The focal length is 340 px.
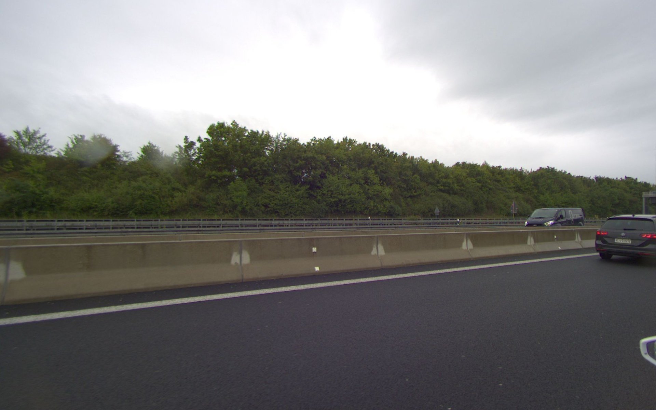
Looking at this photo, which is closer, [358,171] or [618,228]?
[618,228]

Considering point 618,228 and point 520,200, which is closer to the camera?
point 618,228

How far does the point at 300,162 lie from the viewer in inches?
2097

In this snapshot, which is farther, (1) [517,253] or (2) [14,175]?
(2) [14,175]

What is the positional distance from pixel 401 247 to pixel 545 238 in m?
7.38

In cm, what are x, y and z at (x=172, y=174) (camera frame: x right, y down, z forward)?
(-2091, -423, 4456)

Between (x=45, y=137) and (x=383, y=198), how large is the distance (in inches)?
1847

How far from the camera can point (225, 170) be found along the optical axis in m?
46.0

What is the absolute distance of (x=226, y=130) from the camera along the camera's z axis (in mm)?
49268

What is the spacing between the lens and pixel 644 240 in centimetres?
914

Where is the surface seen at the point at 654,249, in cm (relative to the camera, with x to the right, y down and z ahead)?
(887, 110, 921)

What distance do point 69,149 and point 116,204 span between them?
14.9 meters

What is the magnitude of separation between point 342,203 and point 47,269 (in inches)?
1867

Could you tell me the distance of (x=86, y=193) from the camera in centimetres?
3754

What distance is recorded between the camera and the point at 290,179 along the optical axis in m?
50.3

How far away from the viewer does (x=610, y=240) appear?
9797 mm

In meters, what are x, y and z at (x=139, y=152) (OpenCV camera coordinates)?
(-28.46, -7.87, 50.10)

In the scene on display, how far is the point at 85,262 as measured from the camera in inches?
216

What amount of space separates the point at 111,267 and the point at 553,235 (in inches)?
572

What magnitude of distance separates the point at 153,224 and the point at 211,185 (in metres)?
24.2

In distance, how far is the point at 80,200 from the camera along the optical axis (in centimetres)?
3703

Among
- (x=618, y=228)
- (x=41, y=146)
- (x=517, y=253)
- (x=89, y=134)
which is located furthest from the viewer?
(x=89, y=134)

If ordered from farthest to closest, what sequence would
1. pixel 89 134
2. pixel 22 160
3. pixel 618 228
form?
pixel 89 134
pixel 22 160
pixel 618 228
